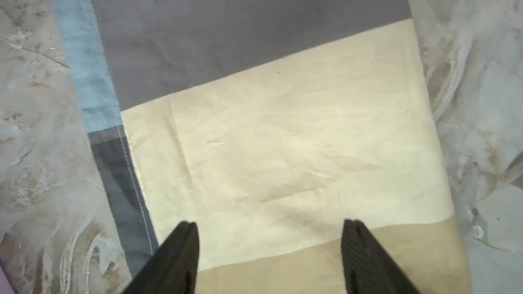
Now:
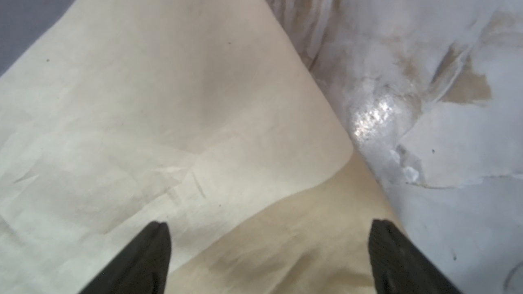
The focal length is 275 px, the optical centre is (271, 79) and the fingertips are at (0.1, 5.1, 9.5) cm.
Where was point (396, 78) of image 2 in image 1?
[483, 160]
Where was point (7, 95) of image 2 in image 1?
[238, 83]
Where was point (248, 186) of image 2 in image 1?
[376, 207]
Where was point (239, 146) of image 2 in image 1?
[381, 177]
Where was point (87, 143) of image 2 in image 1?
[268, 134]
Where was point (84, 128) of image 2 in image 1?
[273, 123]
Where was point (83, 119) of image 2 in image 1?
[275, 117]
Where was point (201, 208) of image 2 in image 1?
[334, 210]
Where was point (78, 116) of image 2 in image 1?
[273, 114]
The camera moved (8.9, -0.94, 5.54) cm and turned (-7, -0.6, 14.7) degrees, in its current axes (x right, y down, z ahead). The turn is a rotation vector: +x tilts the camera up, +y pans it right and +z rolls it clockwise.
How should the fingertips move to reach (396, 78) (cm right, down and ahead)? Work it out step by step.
In image 1: (483, 160)
Lens distortion: small
With the camera's turn undone = (483, 160) rotated by (7, 0.6, -14.7) degrees = (493, 70)
Parallax in x = 493 - 396 = 97 px
Pixels from centre = 493 - 271 = 222 px
Depth = (focal length * move right - pixels from centre * move ahead) / parallax = (275 * 8.9 - 222 * 5.54) / 97 = (2447.5 - 1229.88) / 97 = 1217.62 / 97 = 12.6 cm
Right of the camera = (x - centre x) * depth / focal length = (396 - 271) * 12.6 / 275 = 5.7 cm
Down from the camera = (y - centre y) * depth / focal length = (78 - 79) * 12.6 / 275 = 0.0 cm
Offset = (right, down, depth) - fingertips = (5.7, 0.0, 12.6) - (0.1, 5.1, 9.5) = (5.6, -5.1, 3.1) cm
Between the fingers? no
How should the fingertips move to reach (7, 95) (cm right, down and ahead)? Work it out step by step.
In image 1: (238, 83)
Lens distortion: small
With the camera's turn undone = (238, 83) rotated by (7, 0.6, -14.7) degrees = (239, 58)
Parallax in x = 239 - 7 = 232 px
Pixels from centre = 239 - 271 = -32 px
Depth = (focal length * move right - pixels from centre * move ahead) / parallax = (275 * 8.9 - (-32) * 5.54) / 232 = (2447.5 - (-177.28)) / 232 = 2624.78 / 232 = 11.3 cm
Right of the camera = (x - centre x) * depth / focal length = (7 - 271) * 11.3 / 275 = -10.8 cm
Down from the camera = (y - centre y) * depth / focal length = (95 - 79) * 11.3 / 275 = 0.7 cm
Offset = (right, down, depth) - fingertips = (-10.8, 0.7, 11.3) - (0.1, 5.1, 9.5) = (-10.9, -4.4, 1.8) cm
Between the fingers? no
